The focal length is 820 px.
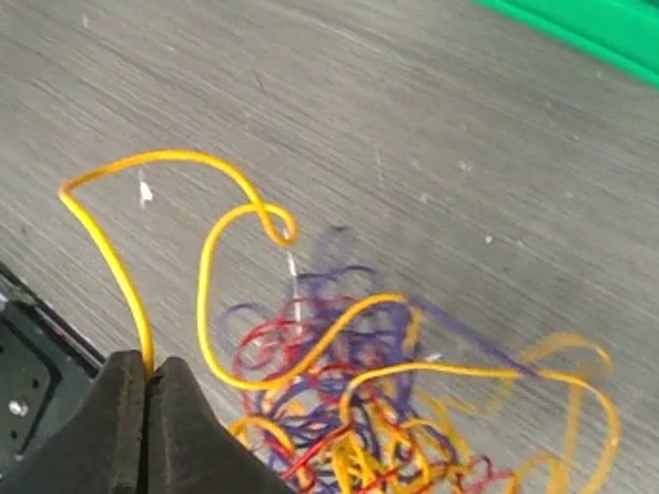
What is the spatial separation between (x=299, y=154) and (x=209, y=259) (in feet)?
0.249

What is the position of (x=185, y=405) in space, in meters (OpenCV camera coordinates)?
(-0.020, 0.021, 0.109)

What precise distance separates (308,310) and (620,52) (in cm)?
17.8

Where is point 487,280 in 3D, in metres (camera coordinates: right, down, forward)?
(0.066, 0.015, 0.376)

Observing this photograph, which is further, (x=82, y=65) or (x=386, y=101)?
(x=82, y=65)

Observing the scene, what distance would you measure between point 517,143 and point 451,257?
5.6 cm

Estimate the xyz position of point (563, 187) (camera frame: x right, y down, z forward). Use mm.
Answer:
(93, -24, 364)

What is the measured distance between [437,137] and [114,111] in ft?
0.661

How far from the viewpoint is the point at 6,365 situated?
508 mm

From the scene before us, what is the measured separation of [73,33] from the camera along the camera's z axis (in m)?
0.502

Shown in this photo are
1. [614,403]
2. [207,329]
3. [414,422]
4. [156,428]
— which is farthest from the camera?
[207,329]

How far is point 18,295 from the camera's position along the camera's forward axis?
0.522 m

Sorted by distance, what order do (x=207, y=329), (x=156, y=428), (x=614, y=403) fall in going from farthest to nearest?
(x=207, y=329) → (x=614, y=403) → (x=156, y=428)

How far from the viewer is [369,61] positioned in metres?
0.406

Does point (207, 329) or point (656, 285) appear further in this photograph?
point (207, 329)

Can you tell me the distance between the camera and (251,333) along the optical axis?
1.415 feet

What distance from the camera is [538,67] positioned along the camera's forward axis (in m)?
0.370

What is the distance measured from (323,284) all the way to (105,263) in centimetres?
14.8

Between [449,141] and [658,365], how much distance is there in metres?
0.125

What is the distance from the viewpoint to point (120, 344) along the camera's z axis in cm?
47.4

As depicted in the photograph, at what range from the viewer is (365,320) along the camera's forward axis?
0.402 meters

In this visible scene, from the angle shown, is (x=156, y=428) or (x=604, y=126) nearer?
(x=156, y=428)

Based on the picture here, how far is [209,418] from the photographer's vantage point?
0.105 metres
